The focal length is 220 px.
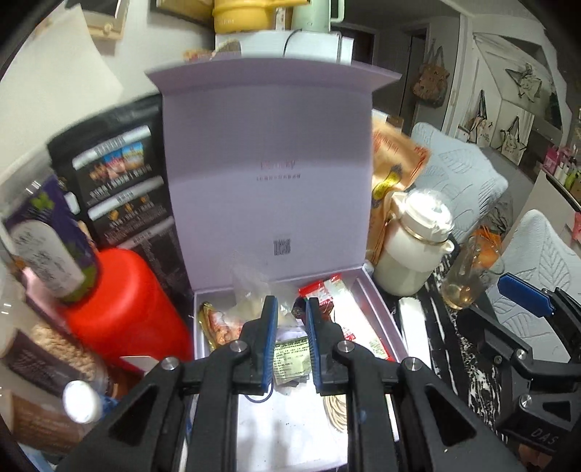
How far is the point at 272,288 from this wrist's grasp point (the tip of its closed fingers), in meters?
0.138

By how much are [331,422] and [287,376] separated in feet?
0.273

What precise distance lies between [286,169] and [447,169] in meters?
0.591

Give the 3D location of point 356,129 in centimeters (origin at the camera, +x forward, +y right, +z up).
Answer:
(21.2, 7.3, 12.8)

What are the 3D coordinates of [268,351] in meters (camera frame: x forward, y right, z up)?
(0.077, -0.008, -0.040)

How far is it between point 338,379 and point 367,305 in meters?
0.233

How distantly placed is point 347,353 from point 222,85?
227 mm

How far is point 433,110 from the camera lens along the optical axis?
1.455m

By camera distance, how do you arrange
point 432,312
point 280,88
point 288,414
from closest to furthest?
point 280,88 < point 288,414 < point 432,312

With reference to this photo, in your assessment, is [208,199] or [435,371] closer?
[208,199]

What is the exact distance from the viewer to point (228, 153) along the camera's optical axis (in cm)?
19.5

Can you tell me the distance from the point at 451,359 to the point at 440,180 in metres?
0.526

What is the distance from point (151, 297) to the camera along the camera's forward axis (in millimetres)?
155

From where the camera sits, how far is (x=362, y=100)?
0.199m

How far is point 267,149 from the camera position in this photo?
0.202 meters

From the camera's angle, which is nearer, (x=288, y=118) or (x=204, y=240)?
(x=288, y=118)

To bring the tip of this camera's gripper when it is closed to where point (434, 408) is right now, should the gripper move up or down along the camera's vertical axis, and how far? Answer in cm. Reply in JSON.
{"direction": "down", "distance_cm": 1.9}

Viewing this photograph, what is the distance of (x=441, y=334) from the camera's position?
271 millimetres

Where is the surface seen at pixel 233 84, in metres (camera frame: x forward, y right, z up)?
(0.166, -0.053, 0.153)

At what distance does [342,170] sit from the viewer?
0.748 feet

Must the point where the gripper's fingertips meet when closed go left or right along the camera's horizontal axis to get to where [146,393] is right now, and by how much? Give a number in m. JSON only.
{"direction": "left", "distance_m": 0.045}

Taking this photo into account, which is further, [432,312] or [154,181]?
[432,312]

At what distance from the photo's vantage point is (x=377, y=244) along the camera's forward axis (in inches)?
11.36

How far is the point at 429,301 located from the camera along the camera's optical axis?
316 mm

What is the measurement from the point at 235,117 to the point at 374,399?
0.225 m

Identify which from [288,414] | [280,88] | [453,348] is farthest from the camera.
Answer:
[453,348]

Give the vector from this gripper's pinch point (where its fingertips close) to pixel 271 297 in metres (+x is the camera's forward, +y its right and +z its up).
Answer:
(-0.013, -0.009, 0.007)
